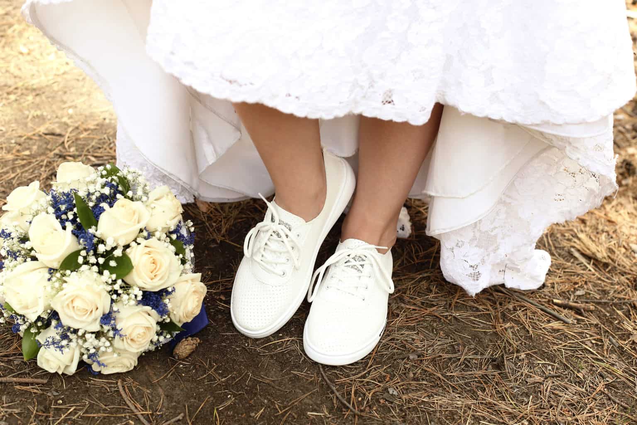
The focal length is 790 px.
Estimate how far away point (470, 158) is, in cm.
87.3
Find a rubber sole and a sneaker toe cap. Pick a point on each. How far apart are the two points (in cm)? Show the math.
Rubber sole: pixel (309, 273), depth ~ 93.4 cm
Sneaker toe cap: pixel (341, 329), depth ~ 88.1 cm
Offset in the image plane ~ 6.9 cm
Depth offset = 93.4 - 88.1 = 5.3 cm
Total distance = sqrt(offset in the image plane**2 + depth offset**2) = sqrt(6.9**2 + 5.3**2) = 8.7 cm
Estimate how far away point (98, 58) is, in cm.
92.3
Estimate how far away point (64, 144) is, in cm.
119.9
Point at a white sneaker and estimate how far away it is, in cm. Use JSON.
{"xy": [285, 257], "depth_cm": 91.4}
